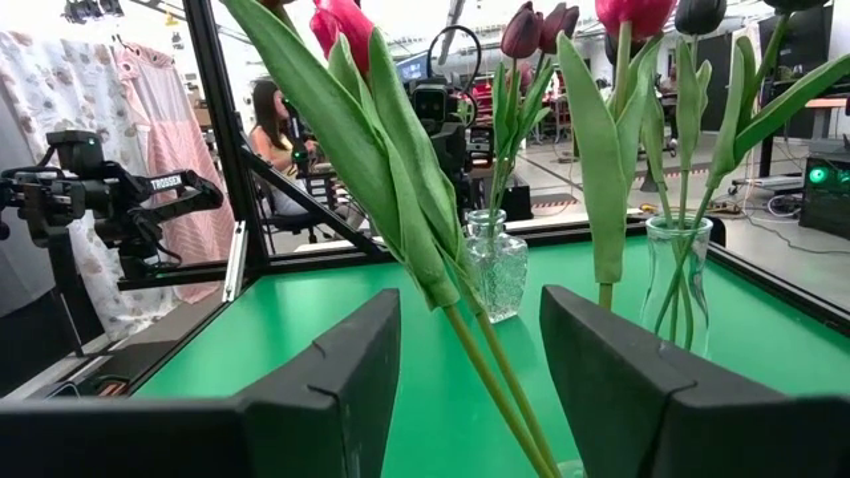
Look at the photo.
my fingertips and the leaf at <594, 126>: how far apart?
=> 108 millimetres
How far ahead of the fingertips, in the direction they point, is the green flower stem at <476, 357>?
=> 31 millimetres
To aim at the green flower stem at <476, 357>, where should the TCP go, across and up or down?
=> Right by 8 millimetres; down by 38 millimetres
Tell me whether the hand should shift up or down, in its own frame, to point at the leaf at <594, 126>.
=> Up
